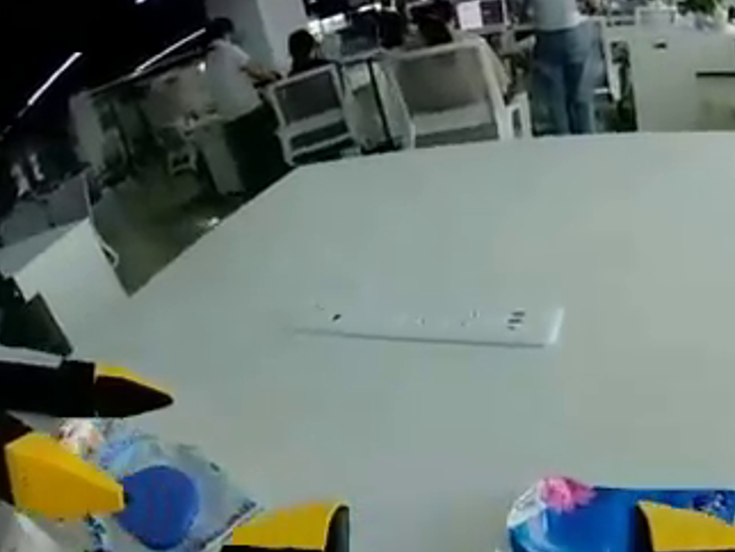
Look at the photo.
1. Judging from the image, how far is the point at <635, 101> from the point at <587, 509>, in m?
Close to 2.853 m.
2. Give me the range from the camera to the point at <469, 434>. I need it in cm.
33.1 cm from the camera.
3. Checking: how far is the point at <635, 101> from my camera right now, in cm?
Roughly 240.2 cm from the viewpoint.
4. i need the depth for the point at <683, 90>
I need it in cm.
226.6 cm from the camera.
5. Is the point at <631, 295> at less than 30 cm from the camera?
Nope.
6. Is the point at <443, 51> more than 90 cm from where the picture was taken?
Yep.
